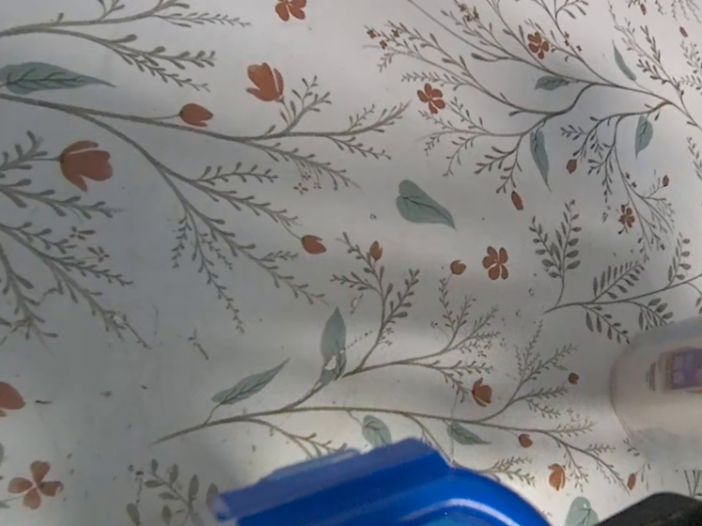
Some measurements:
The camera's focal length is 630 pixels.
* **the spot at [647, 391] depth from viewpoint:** 0.286 m
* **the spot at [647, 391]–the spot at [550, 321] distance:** 0.058 m
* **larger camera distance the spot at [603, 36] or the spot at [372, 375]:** The spot at [603, 36]
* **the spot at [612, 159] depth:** 0.354 m
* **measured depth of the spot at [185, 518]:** 0.220 m
